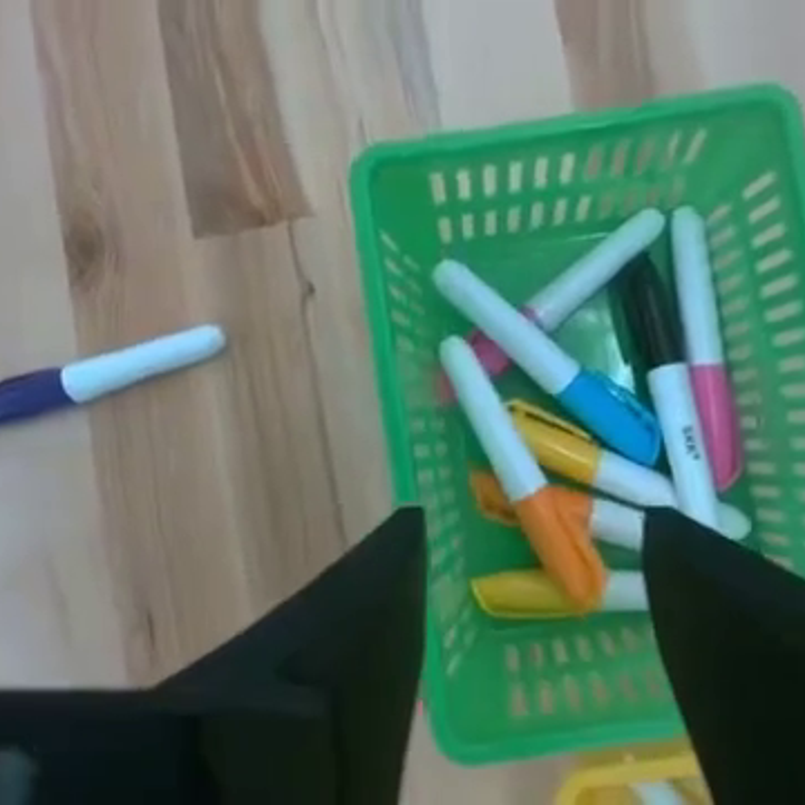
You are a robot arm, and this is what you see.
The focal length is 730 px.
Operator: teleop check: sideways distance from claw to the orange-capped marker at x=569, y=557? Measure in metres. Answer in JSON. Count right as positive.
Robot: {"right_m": 0.020}
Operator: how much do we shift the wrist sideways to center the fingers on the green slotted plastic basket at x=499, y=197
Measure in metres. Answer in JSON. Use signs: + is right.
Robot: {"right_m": -0.001}
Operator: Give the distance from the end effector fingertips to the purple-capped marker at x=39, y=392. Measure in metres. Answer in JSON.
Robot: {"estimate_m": 0.193}
